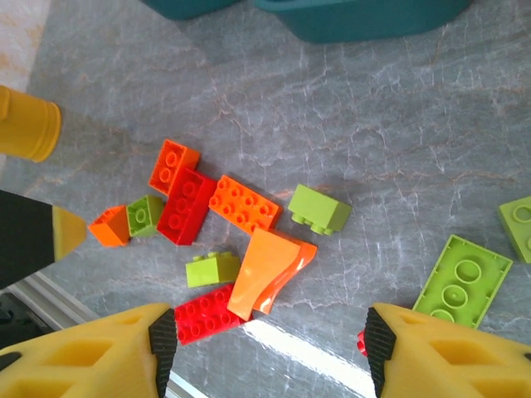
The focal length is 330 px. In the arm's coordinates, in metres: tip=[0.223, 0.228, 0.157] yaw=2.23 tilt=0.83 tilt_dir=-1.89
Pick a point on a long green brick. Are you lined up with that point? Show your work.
Long green brick: pixel (462, 280)
Spot straight below the gripper: (383, 288)
Error right in the picture ~ 0.046 m
Error up in the picture ~ 0.006 m
Picture right, in the arm's axes = (cos(yaw), sin(yaw)) = (cos(2.23), sin(2.23)) = (-0.612, 0.790)
Picture up, in the arm's axes = (-sin(yaw), cos(yaw)) = (-0.790, -0.612)
Move = error right * picture right + error up * picture up = 0.046 * (-0.612, 0.790) + 0.006 * (-0.790, -0.612) = (-0.033, 0.033) m
Goal = tip + move = (0.223, 0.228) + (-0.033, 0.033) = (0.190, 0.261) m
Distance to move = sqrt((-0.033)**2 + 0.033**2) = 0.047 m
Lined up (within 0.02 m)? 0.047 >= 0.02, so no
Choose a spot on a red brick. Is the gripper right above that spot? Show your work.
Red brick: pixel (204, 313)
Spot straight below the gripper: (383, 288)
Error right in the picture ~ -0.135 m
Error up in the picture ~ -0.023 m
Picture right, in the arm's axes = (cos(yaw), sin(yaw)) = (cos(2.23), sin(2.23)) = (-0.612, 0.790)
Picture up, in the arm's axes = (-sin(yaw), cos(yaw)) = (-0.790, -0.612)
Move = error right * picture right + error up * picture up = -0.135 * (-0.612, 0.790) + (-0.023) * (-0.790, -0.612) = (0.101, -0.093) m
Goal = tip + move = (0.223, 0.228) + (0.101, -0.093) = (0.324, 0.135) m
Distance to move = sqrt(0.101**2 + (-0.093)**2) = 0.137 m
Lined up (within 0.02 m)? 0.137 >= 0.02, so no
